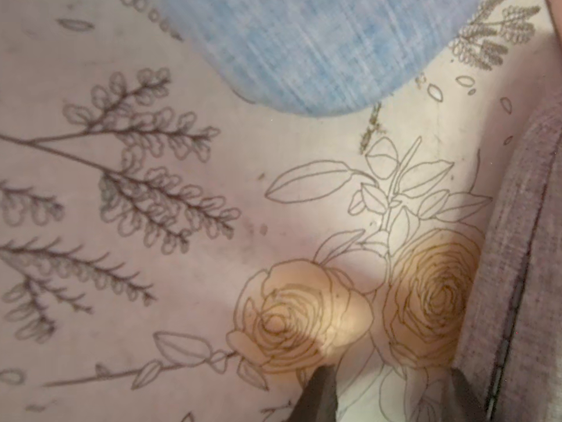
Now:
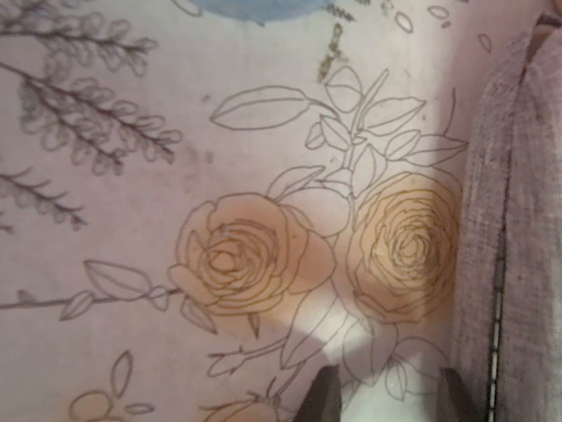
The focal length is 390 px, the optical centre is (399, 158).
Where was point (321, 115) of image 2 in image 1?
[362, 183]
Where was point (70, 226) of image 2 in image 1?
[141, 302]
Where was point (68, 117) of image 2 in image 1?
[142, 204]
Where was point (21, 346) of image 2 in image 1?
[98, 415]
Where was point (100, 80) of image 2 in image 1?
[169, 168]
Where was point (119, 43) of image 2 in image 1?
[187, 134]
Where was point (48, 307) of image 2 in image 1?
[121, 378]
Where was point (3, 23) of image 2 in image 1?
[87, 124]
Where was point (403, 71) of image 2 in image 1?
[434, 137]
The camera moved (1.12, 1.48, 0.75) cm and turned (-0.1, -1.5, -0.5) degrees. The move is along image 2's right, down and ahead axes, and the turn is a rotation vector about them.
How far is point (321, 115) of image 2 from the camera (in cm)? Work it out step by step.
Same point in image 1: (362, 183)
Lens distortion: small
With the camera's turn undone = (362, 183) rotated by (0.1, 1.5, 0.5) degrees = (372, 182)
Parallax in y = 182 - 115 = 67 px
Pixels from centre = 182 - 158 = 24 px
Depth = (focal length * move down - pixels from centre * move ahead) / parallax = (390 * 1.48 - 24 * 0.75) / 67 = (577.2 - 18) / 67 = 559.2 / 67 = 8.3 cm
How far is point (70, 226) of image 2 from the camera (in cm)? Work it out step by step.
Same point in image 1: (141, 302)
Lens distortion: small, but non-square pixels can throw off triangulation
Depth: about 7.2 cm
